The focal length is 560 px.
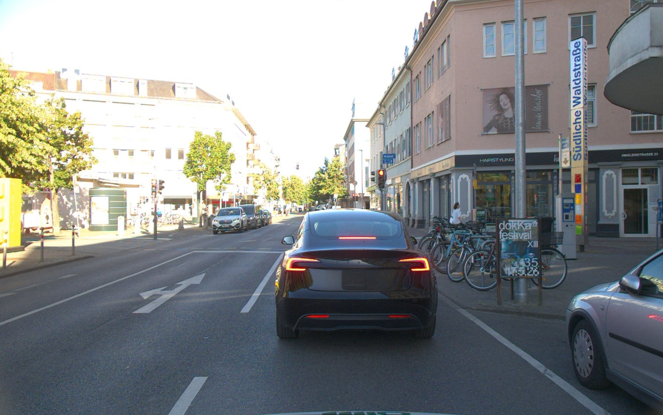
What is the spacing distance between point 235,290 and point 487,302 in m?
4.45

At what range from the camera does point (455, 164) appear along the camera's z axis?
27.3 meters

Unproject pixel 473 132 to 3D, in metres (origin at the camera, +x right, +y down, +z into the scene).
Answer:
(6.68, -3.33, 27.18)

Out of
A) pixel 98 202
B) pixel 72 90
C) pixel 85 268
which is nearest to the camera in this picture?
pixel 85 268

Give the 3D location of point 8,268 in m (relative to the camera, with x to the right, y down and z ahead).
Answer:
(-8.72, 1.62, 14.79)

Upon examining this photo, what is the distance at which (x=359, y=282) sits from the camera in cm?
574

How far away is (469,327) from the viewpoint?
699cm

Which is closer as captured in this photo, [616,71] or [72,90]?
[616,71]

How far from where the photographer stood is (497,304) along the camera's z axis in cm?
840

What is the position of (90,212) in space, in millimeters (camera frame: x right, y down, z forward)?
(-16038, 545, 36364)

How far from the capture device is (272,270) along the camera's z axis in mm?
13243

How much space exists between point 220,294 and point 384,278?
472 centimetres

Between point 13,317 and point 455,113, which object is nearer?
point 13,317

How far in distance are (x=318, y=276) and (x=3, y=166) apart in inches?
733

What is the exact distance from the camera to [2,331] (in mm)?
7077

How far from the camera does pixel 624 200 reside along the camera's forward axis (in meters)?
25.2

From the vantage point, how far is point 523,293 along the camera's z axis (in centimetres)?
850

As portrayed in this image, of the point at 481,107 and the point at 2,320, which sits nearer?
the point at 2,320

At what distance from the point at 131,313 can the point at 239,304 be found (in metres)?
1.59

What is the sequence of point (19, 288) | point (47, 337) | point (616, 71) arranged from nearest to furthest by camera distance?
point (47, 337) → point (616, 71) → point (19, 288)

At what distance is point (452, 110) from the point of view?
28272 millimetres

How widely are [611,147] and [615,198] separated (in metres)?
2.20

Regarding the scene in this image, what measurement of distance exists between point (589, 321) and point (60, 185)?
1331 inches
